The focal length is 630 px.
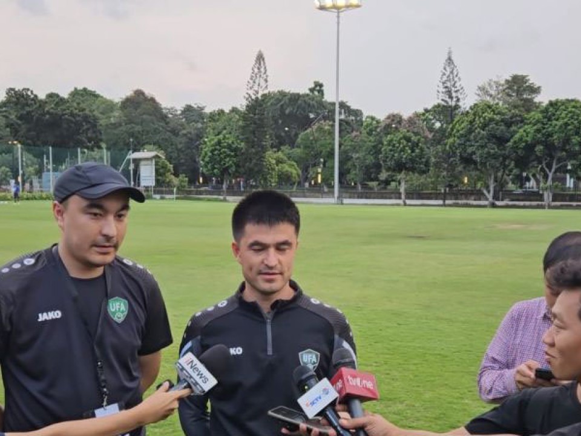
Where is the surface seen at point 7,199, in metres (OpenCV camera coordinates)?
(-24.41, -1.59, 54.53)

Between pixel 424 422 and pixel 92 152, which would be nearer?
pixel 424 422

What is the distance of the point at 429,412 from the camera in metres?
5.39

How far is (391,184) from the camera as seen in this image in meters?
66.6

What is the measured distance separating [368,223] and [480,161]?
2548 cm

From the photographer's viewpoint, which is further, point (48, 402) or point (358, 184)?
point (358, 184)

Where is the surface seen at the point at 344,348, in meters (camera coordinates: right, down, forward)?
(0.25, 0.60, 2.89)

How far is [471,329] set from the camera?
8.43 meters

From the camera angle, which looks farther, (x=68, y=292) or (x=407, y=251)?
(x=407, y=251)

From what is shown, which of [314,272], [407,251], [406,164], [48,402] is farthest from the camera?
[406,164]

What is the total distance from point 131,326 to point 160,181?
230 feet

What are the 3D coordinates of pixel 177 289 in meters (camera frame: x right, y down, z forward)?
(-1.98, 1.26, 11.08)

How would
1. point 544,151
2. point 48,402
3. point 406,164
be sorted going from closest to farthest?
point 48,402
point 544,151
point 406,164

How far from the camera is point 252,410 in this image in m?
2.90

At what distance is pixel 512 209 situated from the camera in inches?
1748

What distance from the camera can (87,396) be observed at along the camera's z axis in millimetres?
2764

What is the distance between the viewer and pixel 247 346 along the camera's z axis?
2.96m

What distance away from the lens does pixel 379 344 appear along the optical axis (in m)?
7.61

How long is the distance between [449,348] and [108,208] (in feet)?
18.2

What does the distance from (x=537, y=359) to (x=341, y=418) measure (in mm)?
1561

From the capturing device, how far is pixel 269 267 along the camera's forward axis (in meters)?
3.02

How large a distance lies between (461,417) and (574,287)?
3.26m

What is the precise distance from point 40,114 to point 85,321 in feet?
263
